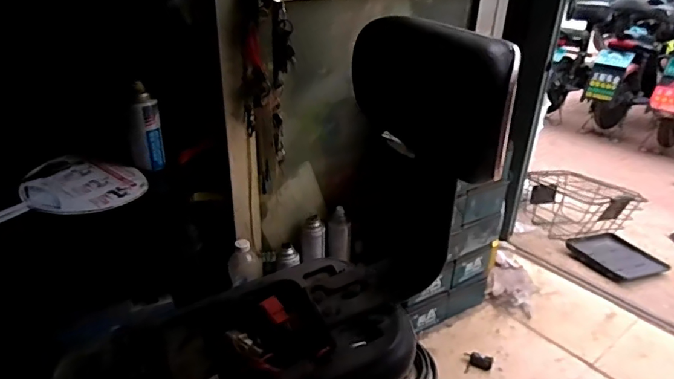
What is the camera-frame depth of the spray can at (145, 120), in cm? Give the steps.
Opposite edges: (138, 80), (150, 171)
Real size across the view: about 18.3 cm
Size in pixels = sqrt((150 - 138)^2 + (171 - 80)^2) = 92 px
Focal length: about 480 px
Distance = focal length * real size / size in pixels = 480 * 18.3 / 92 = 95.5 cm
